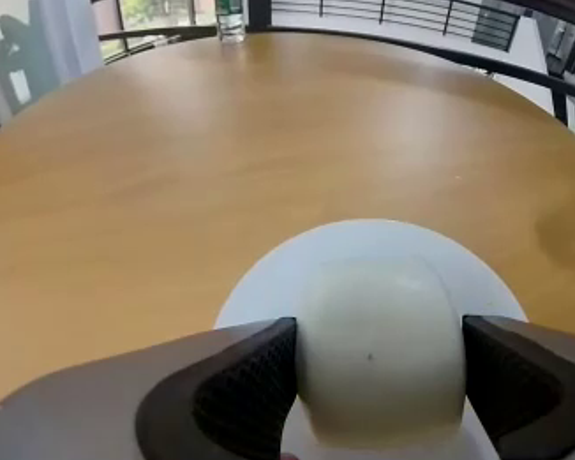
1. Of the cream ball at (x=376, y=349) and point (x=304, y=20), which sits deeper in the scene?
point (x=304, y=20)
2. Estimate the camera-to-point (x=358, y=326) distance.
7.7 cm
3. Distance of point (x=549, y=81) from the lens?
37.4 cm
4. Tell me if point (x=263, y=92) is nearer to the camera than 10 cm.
no
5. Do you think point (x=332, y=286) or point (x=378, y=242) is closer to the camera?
point (x=332, y=286)
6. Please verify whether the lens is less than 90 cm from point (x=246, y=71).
yes
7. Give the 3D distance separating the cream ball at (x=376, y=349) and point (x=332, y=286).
2.5 cm
